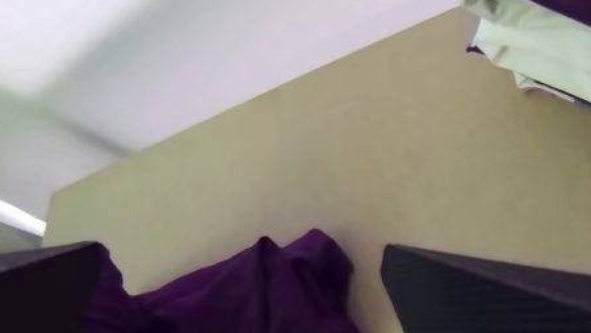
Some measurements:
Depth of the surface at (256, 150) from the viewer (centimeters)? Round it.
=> Roughly 54cm.
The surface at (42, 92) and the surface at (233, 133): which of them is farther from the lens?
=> The surface at (42, 92).
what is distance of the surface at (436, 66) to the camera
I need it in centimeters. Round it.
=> Roughly 43cm.
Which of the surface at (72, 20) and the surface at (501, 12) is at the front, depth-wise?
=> The surface at (501, 12).
